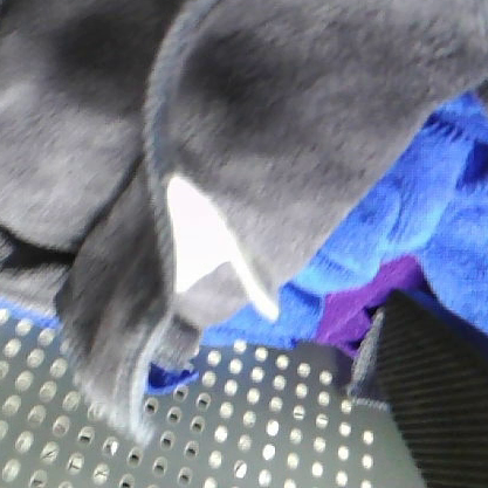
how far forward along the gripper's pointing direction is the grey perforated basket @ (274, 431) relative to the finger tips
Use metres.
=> I'd say 0.090 m.
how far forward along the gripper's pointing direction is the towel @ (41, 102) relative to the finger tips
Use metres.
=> I'd say 0.048 m.
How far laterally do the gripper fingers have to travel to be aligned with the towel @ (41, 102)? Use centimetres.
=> 3.5 cm to the left or so.
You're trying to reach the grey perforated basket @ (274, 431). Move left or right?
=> My answer: right.
